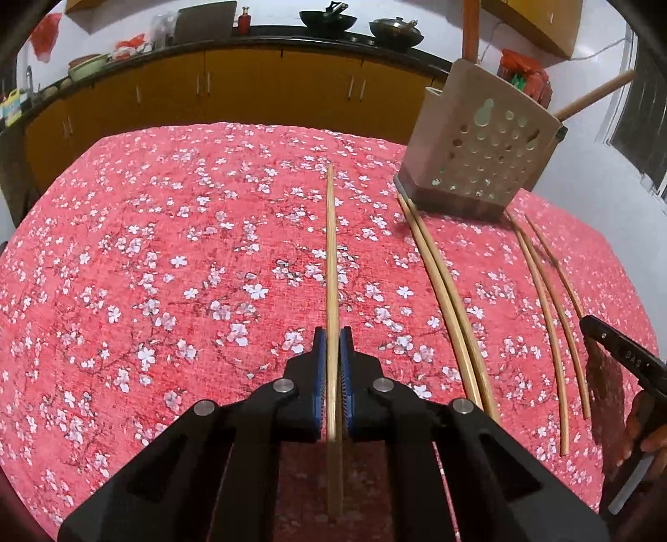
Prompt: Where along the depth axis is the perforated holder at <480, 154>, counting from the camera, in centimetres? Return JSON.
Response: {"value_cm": 18.2}

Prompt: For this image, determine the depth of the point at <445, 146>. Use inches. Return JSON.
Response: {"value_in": 7.0}

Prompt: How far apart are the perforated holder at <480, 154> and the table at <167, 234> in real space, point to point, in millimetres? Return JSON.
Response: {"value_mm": 260}

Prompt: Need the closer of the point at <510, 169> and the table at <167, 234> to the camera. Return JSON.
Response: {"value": "table at <167, 234>"}

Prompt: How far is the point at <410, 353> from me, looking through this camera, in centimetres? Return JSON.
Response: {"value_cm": 13.4}

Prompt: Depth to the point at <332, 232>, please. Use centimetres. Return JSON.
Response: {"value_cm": 17.9}

